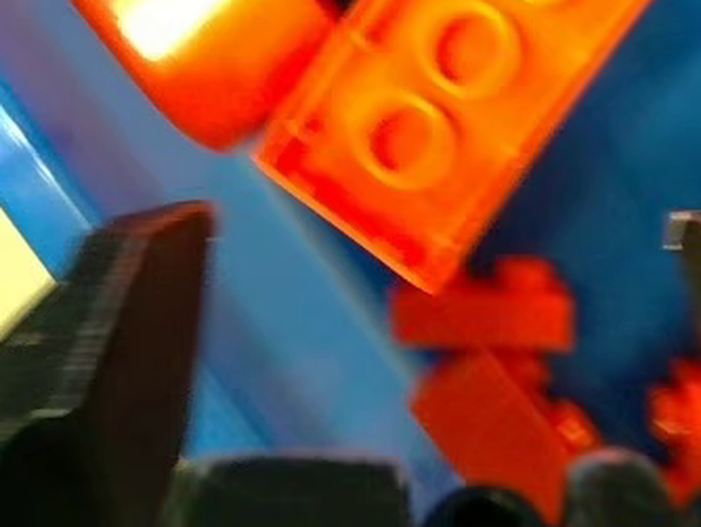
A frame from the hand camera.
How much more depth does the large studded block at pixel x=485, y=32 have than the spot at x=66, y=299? Approximately 3.4 cm.
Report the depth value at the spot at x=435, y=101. Looks like 11.0 cm.
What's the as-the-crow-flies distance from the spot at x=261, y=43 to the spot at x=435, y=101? I get 3.0 cm.
